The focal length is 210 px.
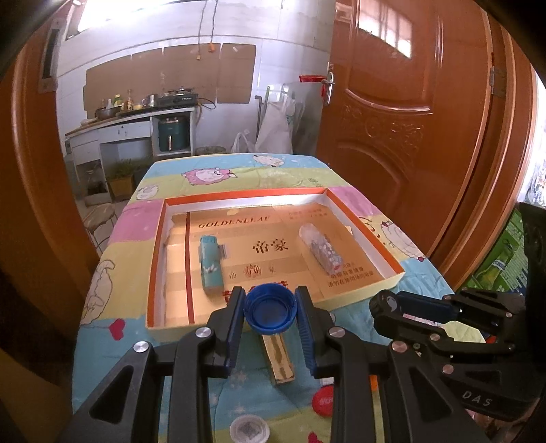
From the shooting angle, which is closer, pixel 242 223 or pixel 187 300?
pixel 187 300

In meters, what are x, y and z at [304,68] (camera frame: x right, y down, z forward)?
(0.344, -1.773, 1.637)

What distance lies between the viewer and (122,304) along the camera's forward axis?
0.186 meters

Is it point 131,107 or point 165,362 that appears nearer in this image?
point 165,362

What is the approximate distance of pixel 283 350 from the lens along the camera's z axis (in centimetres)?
16.7

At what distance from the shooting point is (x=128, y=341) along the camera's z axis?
6.10 inches

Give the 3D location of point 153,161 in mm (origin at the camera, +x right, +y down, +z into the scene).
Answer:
(-985, -645, 1474)

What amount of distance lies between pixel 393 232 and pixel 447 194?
30.0 cm

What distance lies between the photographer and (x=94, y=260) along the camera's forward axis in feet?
0.716

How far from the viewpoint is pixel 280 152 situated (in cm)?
143.7

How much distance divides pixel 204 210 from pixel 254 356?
25.1cm

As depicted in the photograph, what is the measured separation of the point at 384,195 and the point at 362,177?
142 millimetres

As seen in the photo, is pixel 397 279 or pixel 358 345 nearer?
pixel 358 345

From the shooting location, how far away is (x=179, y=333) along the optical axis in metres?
0.160

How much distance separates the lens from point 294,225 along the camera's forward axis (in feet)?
1.088

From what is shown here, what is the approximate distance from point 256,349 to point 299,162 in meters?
0.569

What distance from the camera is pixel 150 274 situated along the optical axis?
0.192 metres

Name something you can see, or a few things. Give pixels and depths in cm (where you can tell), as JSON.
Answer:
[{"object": "teal lighter", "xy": [210, 264], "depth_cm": 23.4}, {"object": "clear lid", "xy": [248, 431]}, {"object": "red cap", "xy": [324, 401], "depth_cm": 13.1}, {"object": "clear patterned lighter", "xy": [320, 250]}, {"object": "gold bar", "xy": [278, 357], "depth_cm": 16.0}, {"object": "blue bottle cap", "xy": [269, 312], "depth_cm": 11.7}]
